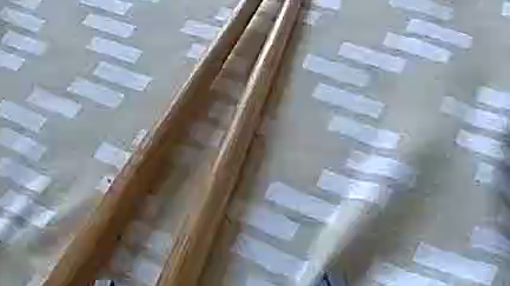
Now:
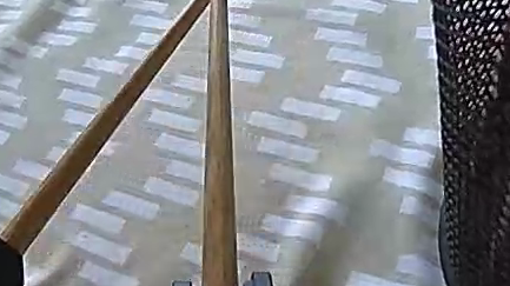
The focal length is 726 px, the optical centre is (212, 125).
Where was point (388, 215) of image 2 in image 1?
[461, 183]
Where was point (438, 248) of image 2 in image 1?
out of view
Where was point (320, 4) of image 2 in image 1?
out of view
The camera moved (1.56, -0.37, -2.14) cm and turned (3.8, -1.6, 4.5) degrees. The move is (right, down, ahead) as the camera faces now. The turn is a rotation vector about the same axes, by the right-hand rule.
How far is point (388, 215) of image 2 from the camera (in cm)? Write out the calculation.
Same point in image 1: (461, 183)
Lens distortion: too large to triangulate
Depth ≈ 15.8 cm
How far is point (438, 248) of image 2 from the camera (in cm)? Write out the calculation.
Same point in image 1: out of view, so can't triangulate
Depth ≈ 14.9 cm
